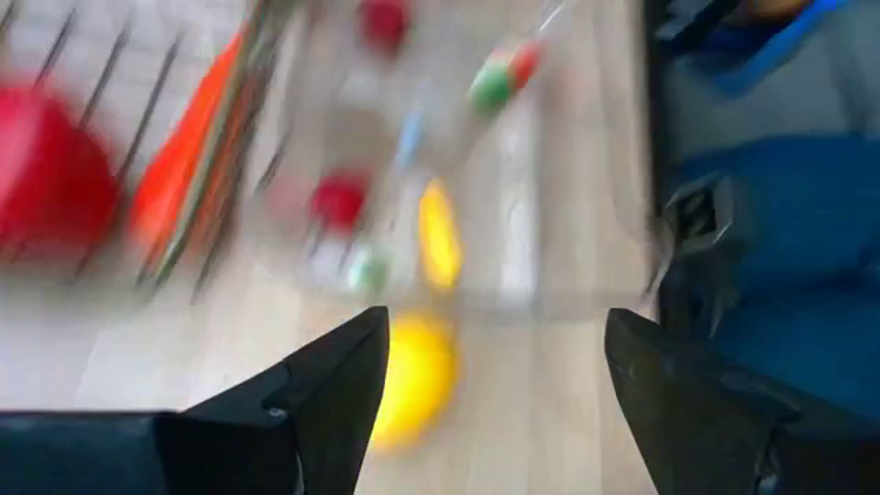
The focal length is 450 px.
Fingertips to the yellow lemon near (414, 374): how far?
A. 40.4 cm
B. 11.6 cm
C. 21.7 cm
B.
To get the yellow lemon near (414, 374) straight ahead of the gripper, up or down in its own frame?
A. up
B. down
B.
